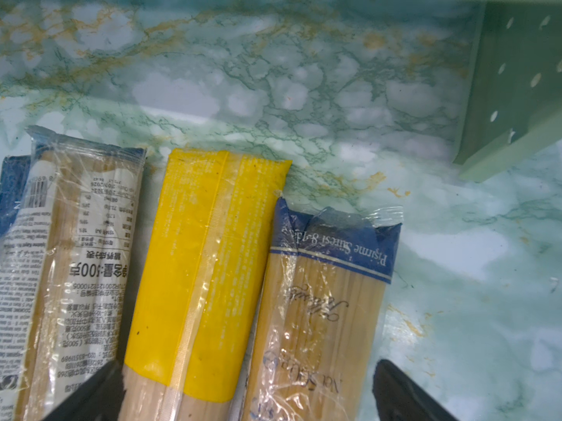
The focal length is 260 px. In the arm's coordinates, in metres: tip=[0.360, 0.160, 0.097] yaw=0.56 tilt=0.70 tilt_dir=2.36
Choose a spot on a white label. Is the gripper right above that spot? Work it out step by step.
White label: pixel (10, 292)
Where the gripper would land: (262, 341)
Gap right in the image ≈ -0.141 m
Gap up in the image ≈ 0.026 m
Image right, in the arm's axes = (cos(yaw), sin(yaw)) = (cos(0.56), sin(0.56)) = (0.847, 0.531)
Image up, in the arm's axes = (-sin(yaw), cos(yaw)) = (-0.531, 0.847)
Move = gap right × image right + gap up × image up = -0.141 × (0.847, 0.531) + 0.026 × (-0.531, 0.847) = (-0.133, -0.053) m
New position = tip + move = (0.360, 0.160) + (-0.133, -0.053) = (0.227, 0.107) m
Distance to move = √((-0.133)² + (-0.053)²) = 0.143 m
Lined up (within 0.02 m)? 0.143 ≥ 0.02, so no
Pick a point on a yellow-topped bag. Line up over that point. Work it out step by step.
Yellow-topped bag: pixel (201, 279)
Where the gripper would land: (262, 341)
Gap right in the image ≈ -0.036 m
Gap up in the image ≈ 0.032 m
Image right, in the arm's axes = (cos(yaw), sin(yaw)) = (cos(0.56), sin(0.56)) = (0.847, 0.531)
Image up, in the arm's axes = (-sin(yaw), cos(yaw)) = (-0.531, 0.847)
Move = gap right × image right + gap up × image up = -0.036 × (0.847, 0.531) + 0.032 × (-0.531, 0.847) = (-0.047, 0.008) m
New position = tip + move = (0.360, 0.160) + (-0.047, 0.008) = (0.313, 0.168) m
Distance to move = √((-0.047)² + 0.008²) = 0.048 m
Already lined up (within 0.02 m)? 0.048 ≥ 0.02, so no
